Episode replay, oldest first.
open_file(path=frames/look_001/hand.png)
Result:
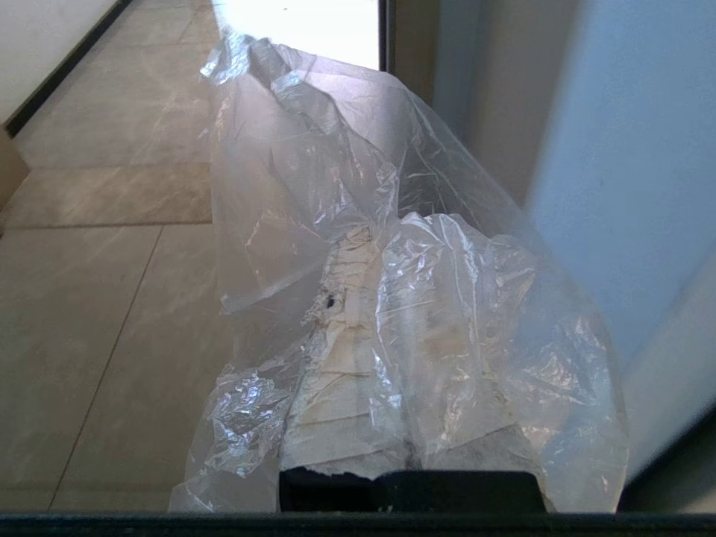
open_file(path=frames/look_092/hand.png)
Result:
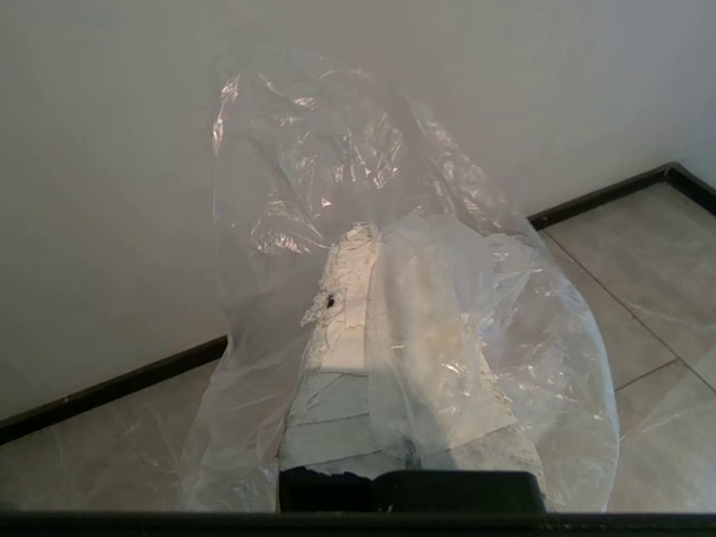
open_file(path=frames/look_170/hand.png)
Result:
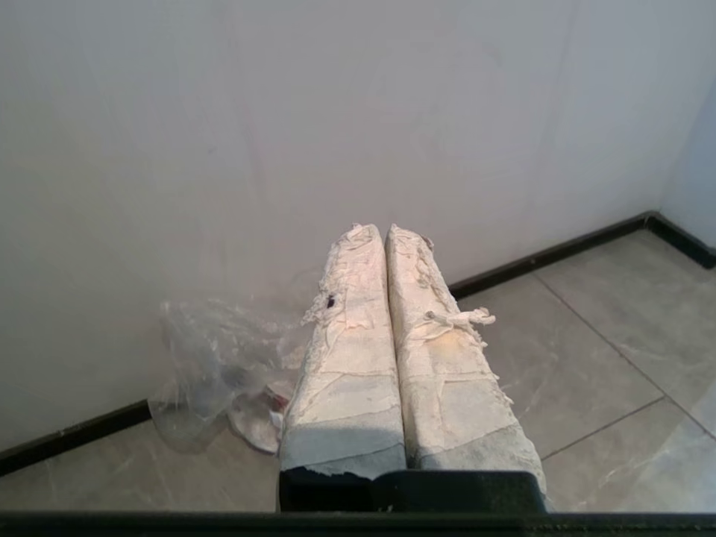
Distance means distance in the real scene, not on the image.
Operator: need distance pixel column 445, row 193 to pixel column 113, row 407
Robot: 69.6 cm
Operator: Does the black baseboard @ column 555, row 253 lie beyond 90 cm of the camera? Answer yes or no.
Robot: Yes
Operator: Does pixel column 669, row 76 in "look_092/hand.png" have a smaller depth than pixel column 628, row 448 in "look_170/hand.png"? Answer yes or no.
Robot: No
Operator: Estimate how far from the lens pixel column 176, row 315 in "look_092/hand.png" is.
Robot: 79.0 cm
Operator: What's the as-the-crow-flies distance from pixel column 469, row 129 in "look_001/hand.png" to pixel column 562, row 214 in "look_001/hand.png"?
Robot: 42.9 cm
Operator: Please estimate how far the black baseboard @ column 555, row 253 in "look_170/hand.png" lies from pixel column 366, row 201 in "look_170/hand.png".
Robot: 55.9 cm
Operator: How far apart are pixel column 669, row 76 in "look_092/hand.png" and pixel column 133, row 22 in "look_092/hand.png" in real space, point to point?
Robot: 93.8 cm
